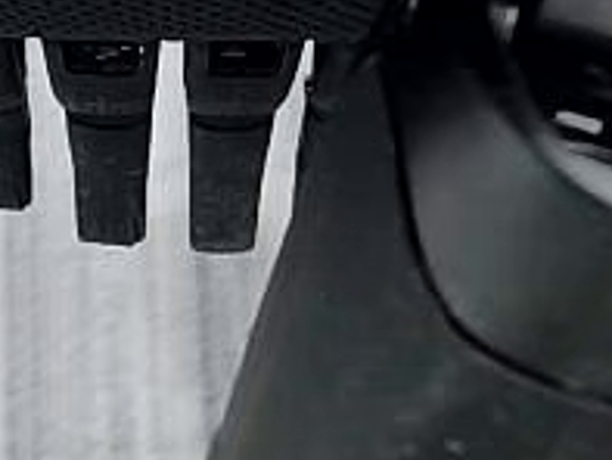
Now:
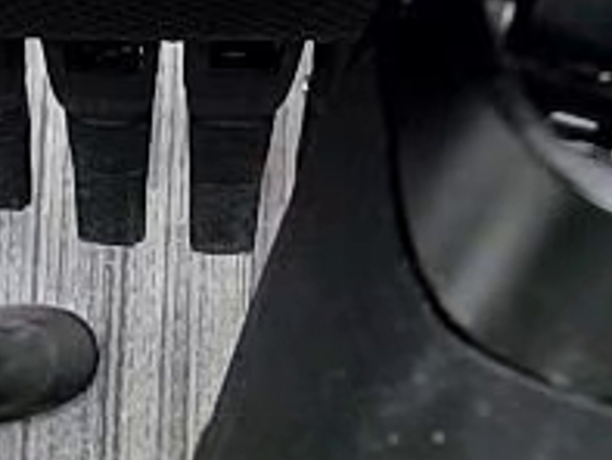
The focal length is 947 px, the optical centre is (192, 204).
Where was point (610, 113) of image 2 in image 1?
on the gripper
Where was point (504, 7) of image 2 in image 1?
on the gripper
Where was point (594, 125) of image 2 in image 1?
on the gripper
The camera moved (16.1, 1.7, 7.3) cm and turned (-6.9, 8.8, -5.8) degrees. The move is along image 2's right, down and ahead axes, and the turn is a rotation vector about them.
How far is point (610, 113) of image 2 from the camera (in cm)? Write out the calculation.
Match in image 1: it moves with the camera, so can't triangulate
Depth by eye ≈ 6.0 cm
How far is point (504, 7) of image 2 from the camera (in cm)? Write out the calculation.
Match in image 1: it moves with the camera, so can't triangulate
Depth by eye ≈ 6.5 cm
